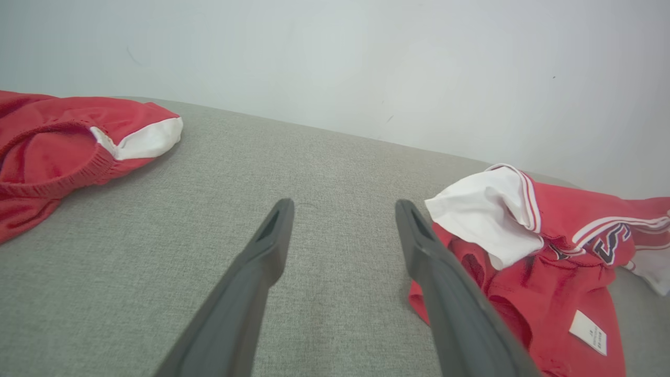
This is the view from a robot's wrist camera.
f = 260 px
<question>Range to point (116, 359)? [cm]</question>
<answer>The camera is 13.6 centimetres from point (116, 359).</answer>
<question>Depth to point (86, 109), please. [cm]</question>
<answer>Maybe 24.5 centimetres.</answer>
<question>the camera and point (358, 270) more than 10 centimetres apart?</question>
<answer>Yep.</answer>
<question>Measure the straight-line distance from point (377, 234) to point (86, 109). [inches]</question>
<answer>It comes to 12.6 inches.</answer>
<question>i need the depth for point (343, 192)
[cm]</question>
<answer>About 28.7 centimetres.</answer>
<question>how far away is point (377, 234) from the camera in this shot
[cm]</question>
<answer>The camera is 24.8 centimetres from point (377, 234).</answer>
